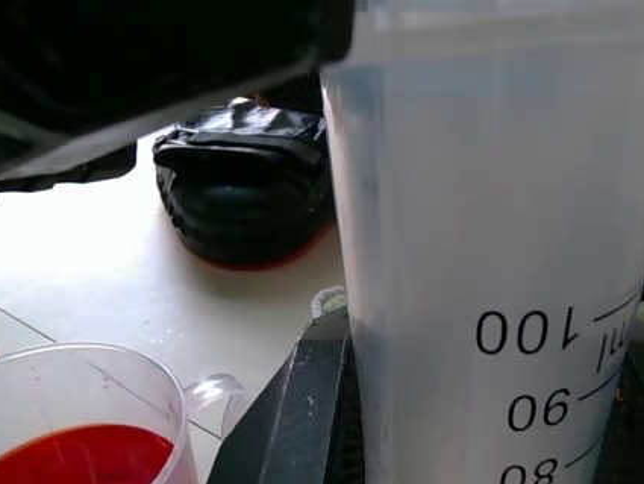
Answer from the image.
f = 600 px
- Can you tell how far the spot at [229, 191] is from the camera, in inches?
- about 16.5 in
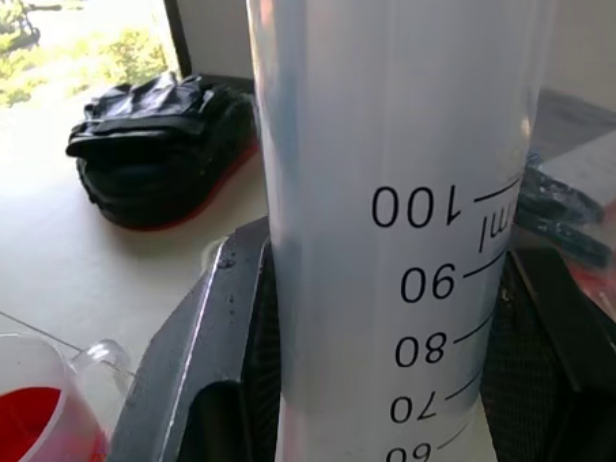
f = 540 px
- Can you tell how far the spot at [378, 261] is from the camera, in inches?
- about 2.6 in
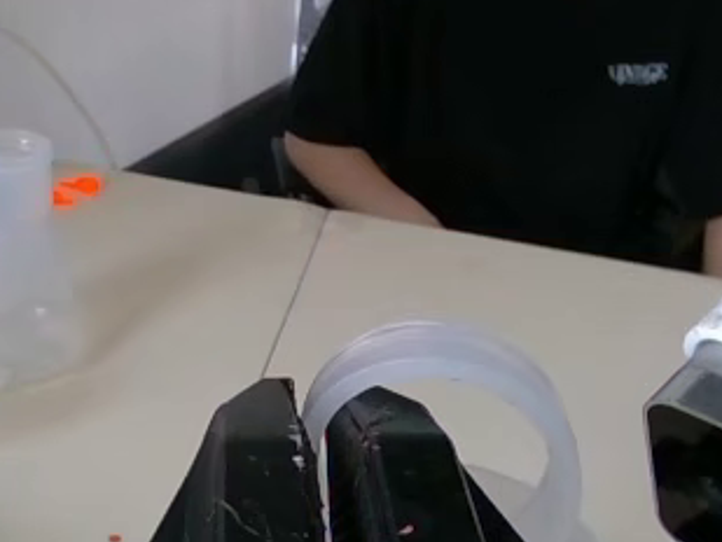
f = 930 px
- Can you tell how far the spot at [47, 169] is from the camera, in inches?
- about 19.4 in
